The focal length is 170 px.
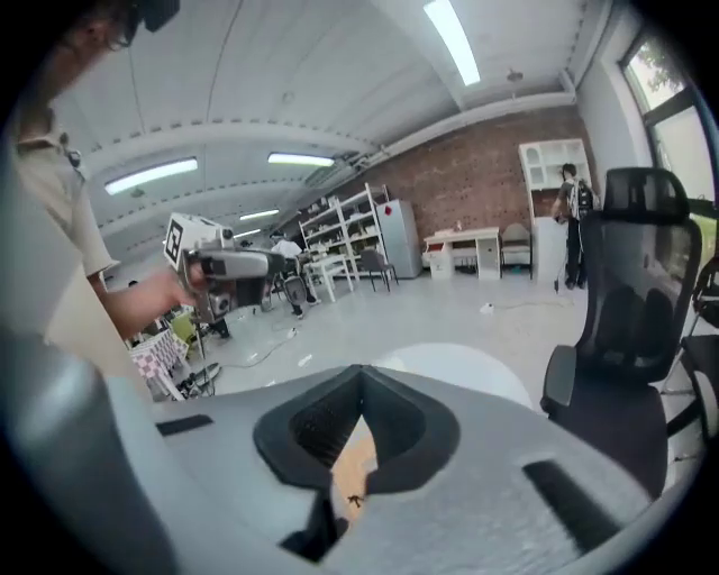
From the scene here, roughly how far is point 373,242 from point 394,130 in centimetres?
244.9

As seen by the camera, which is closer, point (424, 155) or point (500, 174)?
point (500, 174)

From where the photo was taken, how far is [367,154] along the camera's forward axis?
3158mm

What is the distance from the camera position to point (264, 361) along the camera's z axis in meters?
1.870

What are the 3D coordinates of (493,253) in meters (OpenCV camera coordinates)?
(2.259, -0.485, 2.405)

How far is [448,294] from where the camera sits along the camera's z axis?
90.95 inches

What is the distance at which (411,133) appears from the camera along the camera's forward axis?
278.8 cm

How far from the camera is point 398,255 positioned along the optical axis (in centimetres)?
338.6

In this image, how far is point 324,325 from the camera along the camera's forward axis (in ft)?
8.097

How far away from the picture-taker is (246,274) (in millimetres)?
175

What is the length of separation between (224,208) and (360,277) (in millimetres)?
4478

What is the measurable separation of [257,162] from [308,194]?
2.679 m

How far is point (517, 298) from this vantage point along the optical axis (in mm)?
1638

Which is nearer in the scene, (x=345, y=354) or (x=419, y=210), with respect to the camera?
(x=345, y=354)

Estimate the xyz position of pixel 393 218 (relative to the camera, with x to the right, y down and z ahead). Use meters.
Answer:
(0.644, -1.231, 3.120)

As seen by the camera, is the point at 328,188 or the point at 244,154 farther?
the point at 328,188

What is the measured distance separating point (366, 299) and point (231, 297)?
2840 millimetres
